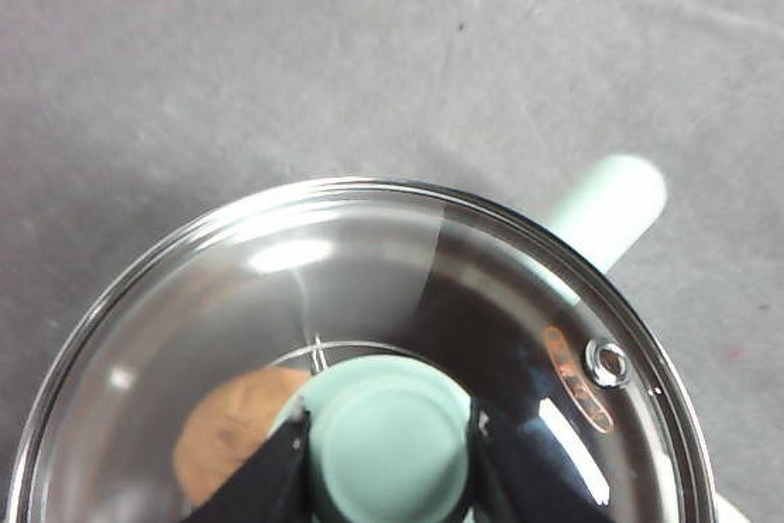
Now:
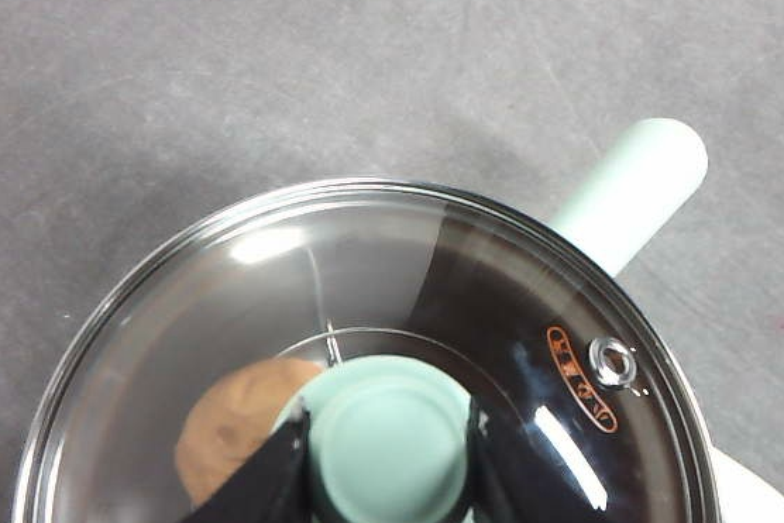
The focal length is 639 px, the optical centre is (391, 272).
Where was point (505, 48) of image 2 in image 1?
[484, 87]
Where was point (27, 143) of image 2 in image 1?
[20, 154]
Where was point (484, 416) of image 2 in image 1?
on the gripper
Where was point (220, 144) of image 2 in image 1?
[211, 164]
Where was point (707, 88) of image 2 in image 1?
[667, 132]
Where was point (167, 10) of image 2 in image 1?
[163, 34]
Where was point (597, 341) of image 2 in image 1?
moved
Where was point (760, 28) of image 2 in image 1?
[716, 81]
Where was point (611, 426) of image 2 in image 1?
moved
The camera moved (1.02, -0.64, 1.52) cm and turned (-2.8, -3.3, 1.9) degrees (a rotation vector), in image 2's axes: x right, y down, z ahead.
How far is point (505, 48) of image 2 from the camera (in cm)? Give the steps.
Same point in image 1: (484, 87)
Lens distortion: small
Corrected for the turn = (484, 87) rotated by (2.8, 3.3, -1.9) degrees = (517, 47)
Disparity in x = 517 − 505 = 12 px
Pixels from centre = 517 − 391 = 126 px
Depth = (focal length × move right − pixels from centre × move ahead) ÷ disparity = (639 × 1.02 − 126 × 1.52) ÷ 12 = (651.78 − 191.52) ÷ 12 = 460.26 ÷ 12 = 38.4 cm
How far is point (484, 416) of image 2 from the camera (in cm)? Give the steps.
Same point in image 1: it moves with the camera, so can't triangulate
Estimated depth ≈ 11.3 cm
